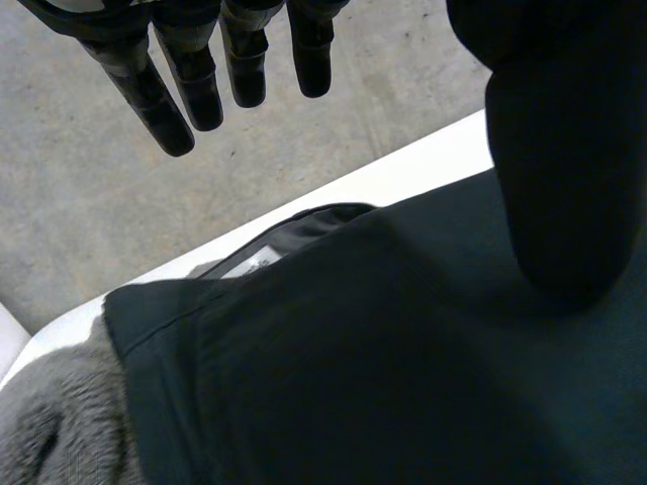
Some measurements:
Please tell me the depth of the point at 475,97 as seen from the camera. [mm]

660 mm

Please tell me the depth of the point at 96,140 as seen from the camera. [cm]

51.0 cm

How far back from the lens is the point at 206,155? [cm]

55.9 cm

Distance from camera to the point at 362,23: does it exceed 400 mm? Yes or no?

yes

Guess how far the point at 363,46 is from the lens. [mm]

579 mm

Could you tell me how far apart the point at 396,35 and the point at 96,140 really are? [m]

0.447 m

